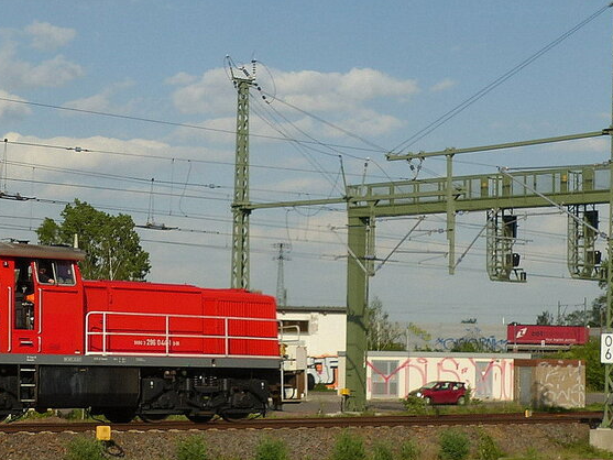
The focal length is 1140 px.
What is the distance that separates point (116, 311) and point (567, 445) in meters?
12.8

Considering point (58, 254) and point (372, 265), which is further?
point (372, 265)

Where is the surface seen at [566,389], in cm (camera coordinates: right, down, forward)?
(1416, 869, 6220)

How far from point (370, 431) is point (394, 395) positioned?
4150cm

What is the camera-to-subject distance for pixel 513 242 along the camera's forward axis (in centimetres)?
3855

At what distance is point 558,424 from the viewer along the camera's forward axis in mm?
32323

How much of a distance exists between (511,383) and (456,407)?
11.6m

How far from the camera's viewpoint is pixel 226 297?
29.3m

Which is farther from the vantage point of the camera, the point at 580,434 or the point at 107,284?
the point at 580,434

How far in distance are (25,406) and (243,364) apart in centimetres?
588

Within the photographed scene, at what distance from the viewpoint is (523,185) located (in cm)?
3467

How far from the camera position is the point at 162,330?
90.4 feet

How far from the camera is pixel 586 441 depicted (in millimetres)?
31360

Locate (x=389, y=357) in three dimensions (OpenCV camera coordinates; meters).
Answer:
(4.98, 7.70, 68.73)

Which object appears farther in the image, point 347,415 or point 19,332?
point 347,415

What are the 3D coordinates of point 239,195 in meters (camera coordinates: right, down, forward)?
(-2.66, -1.36, 44.93)

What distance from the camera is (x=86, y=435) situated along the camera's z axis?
2361cm

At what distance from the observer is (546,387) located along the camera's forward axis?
2419 inches

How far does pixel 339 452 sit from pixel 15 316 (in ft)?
26.0

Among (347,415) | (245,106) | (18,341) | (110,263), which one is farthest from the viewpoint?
(110,263)

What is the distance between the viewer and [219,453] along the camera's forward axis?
80.2ft

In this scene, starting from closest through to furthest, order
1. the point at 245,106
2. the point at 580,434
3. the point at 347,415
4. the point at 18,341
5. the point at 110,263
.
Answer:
the point at 18,341, the point at 580,434, the point at 347,415, the point at 245,106, the point at 110,263

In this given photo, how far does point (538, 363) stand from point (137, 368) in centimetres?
4109
